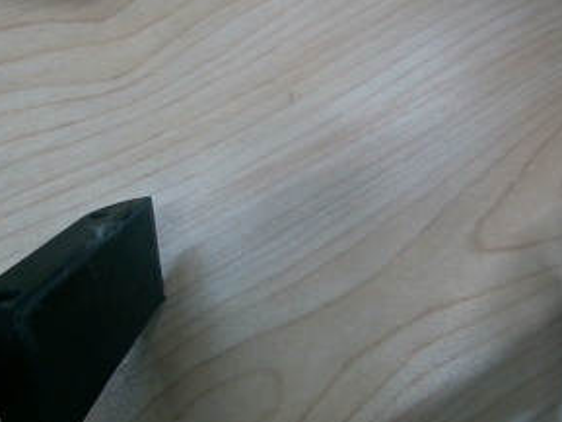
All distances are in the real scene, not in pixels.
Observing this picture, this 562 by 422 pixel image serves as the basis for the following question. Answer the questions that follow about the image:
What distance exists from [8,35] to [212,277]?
103mm

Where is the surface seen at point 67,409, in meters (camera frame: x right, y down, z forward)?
(-0.030, 0.028, 0.063)

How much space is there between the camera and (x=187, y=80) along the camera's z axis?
12.4 cm

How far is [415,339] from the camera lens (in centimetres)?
8.9

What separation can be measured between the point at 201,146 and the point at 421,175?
5.8 cm

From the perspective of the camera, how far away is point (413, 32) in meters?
0.12

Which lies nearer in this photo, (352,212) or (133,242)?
(133,242)

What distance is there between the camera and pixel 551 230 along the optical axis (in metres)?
0.10

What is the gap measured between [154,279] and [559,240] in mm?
92

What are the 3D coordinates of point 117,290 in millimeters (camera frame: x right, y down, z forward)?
(-27, 13, 75)

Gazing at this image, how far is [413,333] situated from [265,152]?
5.8 centimetres

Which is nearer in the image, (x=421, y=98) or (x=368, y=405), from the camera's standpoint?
(x=368, y=405)

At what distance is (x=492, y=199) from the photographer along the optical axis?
0.329 ft

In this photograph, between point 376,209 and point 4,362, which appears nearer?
point 4,362

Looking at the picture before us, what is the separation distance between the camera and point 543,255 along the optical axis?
0.09 metres

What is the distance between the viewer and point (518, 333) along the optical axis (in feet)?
0.29

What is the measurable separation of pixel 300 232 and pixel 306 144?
0.081 feet

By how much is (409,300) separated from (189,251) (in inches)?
2.06

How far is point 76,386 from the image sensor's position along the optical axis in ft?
0.21

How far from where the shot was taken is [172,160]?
0.372 ft

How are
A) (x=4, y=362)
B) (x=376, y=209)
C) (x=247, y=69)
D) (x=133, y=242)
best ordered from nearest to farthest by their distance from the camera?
(x=4, y=362)
(x=133, y=242)
(x=376, y=209)
(x=247, y=69)

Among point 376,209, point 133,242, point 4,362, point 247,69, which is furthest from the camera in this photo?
point 247,69

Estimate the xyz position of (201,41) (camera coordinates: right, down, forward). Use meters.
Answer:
(-0.024, -0.051, 0.130)
